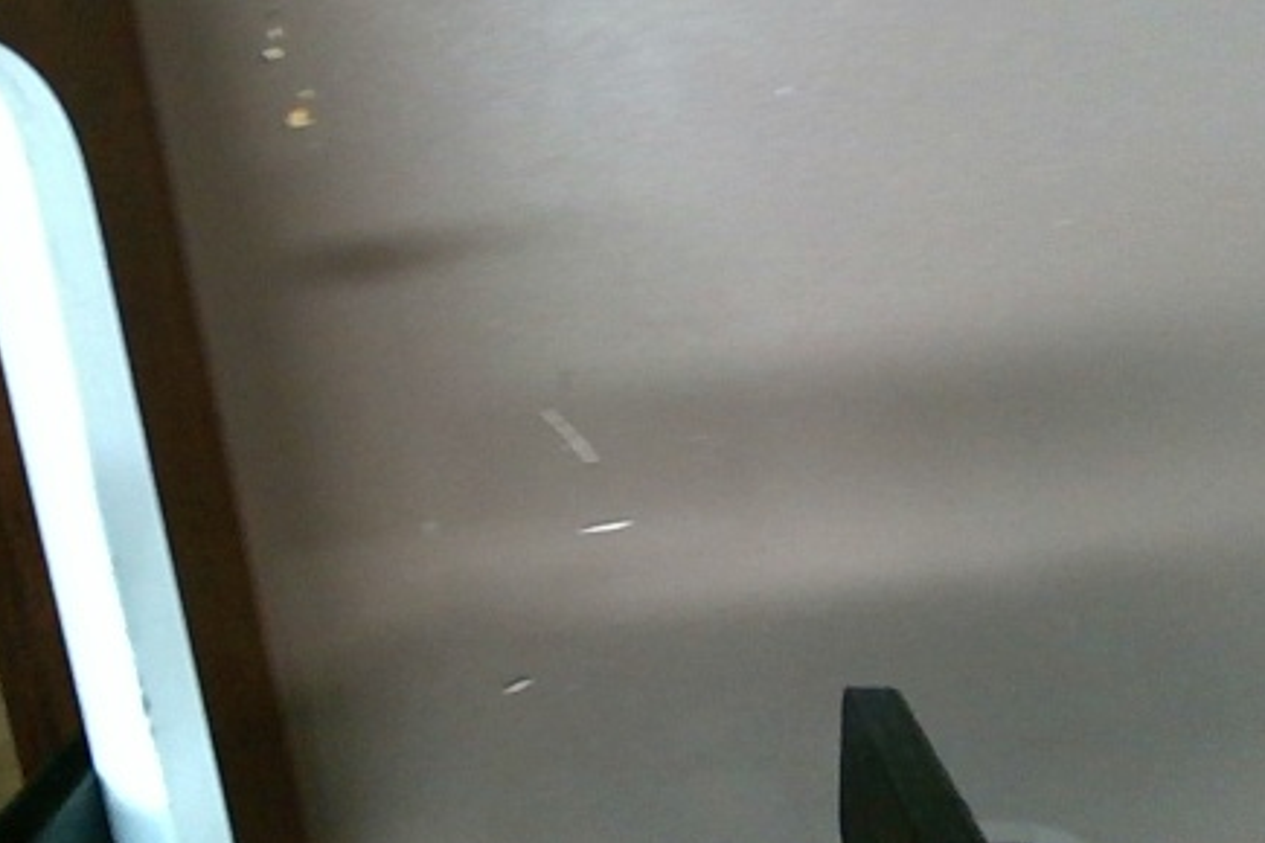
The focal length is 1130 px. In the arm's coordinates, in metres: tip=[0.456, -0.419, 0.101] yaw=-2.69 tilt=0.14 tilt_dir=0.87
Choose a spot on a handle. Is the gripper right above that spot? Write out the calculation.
Handle: at (53, 454)
Where the gripper would land: (597, 480)
Error right in the picture ~ -0.043 m
Error up in the picture ~ 0.050 m
Picture right, in the arm's axes = (cos(yaw), sin(yaw)) = (cos(-2.69), sin(-2.69)) = (-0.900, -0.436)
Picture up, in the arm's axes = (-sin(yaw), cos(yaw)) = (0.436, -0.900)
Move = error right * picture right + error up * picture up = -0.043 * (-0.900, -0.436) + 0.050 * (0.436, -0.900) = (0.060, -0.026) m
New position = tip + move = (0.456, -0.419) + (0.060, -0.026) = (0.516, -0.445) m
Distance to move = sqrt(0.060**2 + (-0.026)**2) = 0.065 m
Lined up (within 0.02 m)? 0.065 >= 0.02, so no
